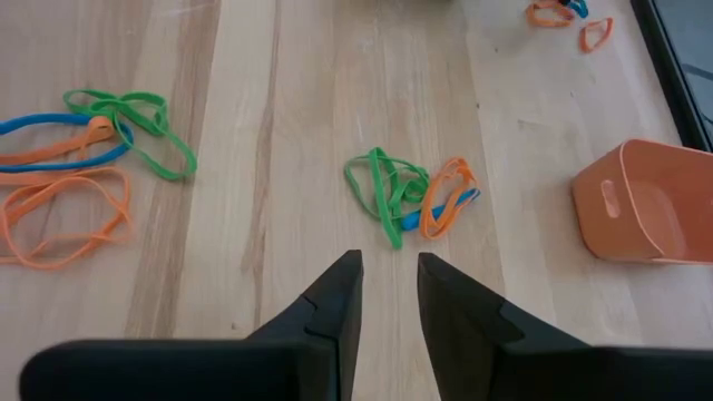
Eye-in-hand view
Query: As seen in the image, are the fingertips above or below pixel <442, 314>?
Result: Above.
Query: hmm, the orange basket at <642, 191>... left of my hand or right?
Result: right
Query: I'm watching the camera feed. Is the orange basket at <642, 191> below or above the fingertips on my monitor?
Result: Above.
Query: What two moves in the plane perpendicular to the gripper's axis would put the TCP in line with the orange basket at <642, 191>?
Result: 11.2 inches to the right / 2.5 inches down.
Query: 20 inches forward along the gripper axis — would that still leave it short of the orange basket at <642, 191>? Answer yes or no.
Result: No.
